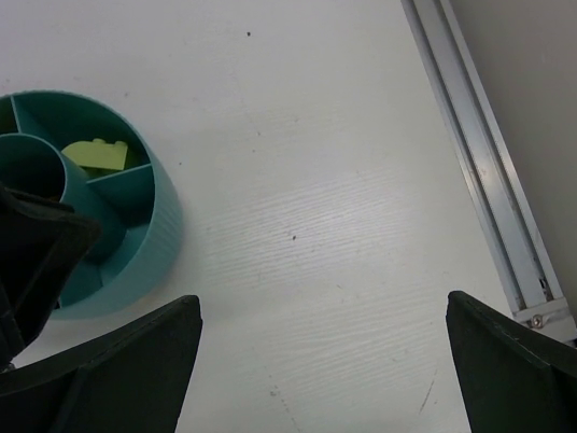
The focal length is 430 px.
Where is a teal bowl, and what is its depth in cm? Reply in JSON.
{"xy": [134, 203], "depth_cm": 31.6}
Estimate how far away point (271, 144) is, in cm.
38.8
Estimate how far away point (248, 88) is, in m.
0.396
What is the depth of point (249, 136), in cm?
38.7
